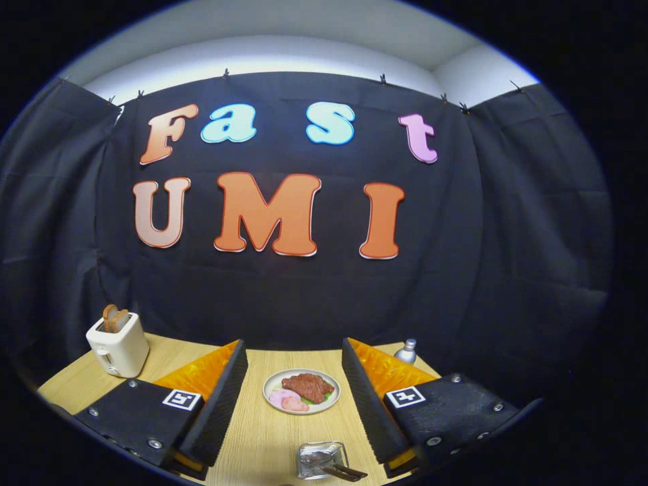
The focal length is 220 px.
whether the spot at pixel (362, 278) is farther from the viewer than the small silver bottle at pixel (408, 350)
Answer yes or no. Yes.
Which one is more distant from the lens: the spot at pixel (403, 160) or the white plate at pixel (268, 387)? The spot at pixel (403, 160).
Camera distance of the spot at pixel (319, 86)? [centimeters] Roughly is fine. Roughly 77 centimeters.
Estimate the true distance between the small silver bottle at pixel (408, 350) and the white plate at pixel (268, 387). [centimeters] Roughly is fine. Roughly 40 centimeters.
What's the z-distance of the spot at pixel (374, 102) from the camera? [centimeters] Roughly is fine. Roughly 79 centimeters.
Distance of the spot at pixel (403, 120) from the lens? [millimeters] Roughly 804 millimeters.
